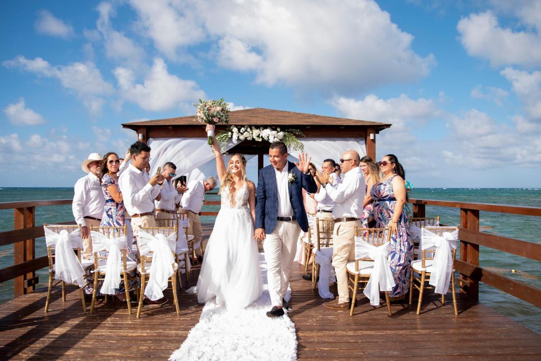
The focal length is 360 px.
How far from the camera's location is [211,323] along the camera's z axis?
340 centimetres

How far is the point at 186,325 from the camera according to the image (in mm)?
3428

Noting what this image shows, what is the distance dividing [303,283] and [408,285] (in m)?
1.49

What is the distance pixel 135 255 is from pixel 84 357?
5.06ft

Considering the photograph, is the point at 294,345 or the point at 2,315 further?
the point at 2,315

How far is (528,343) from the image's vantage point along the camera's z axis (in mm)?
3012

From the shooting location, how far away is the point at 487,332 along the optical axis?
3.25 metres

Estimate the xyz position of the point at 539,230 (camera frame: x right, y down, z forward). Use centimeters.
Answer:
(1180, 219, 1557)

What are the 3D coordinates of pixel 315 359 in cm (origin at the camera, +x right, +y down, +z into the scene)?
(34, 138, 273)

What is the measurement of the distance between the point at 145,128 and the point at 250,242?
515 centimetres

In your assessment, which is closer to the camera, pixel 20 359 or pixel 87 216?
pixel 20 359

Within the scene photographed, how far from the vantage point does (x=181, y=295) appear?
4.51 metres

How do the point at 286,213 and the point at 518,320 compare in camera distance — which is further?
the point at 518,320

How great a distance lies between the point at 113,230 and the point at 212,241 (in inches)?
41.7

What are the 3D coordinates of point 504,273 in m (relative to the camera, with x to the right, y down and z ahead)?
(5.33, 2.12, 8.10)

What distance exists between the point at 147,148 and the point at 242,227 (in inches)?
56.4

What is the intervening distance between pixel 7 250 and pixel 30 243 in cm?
792

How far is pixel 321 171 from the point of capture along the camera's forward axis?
7.27 metres

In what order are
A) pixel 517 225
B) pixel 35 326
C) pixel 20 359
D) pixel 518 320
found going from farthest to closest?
1. pixel 517 225
2. pixel 518 320
3. pixel 35 326
4. pixel 20 359

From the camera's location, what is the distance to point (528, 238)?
45.0ft

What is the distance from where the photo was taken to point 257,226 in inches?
149

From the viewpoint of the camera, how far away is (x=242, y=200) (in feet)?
13.1

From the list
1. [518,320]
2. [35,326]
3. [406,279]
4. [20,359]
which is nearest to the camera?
[20,359]
